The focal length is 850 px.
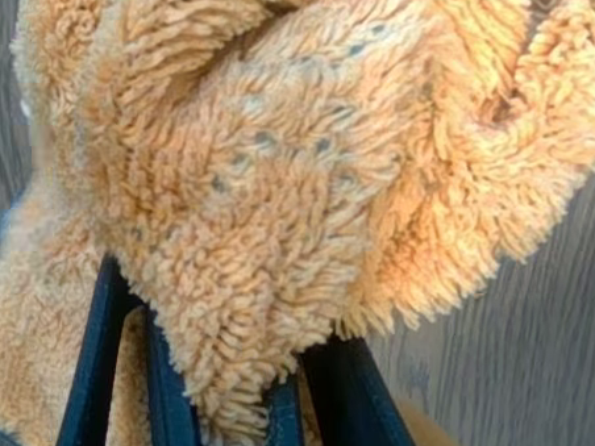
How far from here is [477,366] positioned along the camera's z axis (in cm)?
47.7

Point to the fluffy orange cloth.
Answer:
(349, 78)

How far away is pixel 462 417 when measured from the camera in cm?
48.9

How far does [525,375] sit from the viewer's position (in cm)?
48.3

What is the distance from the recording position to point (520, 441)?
499 millimetres
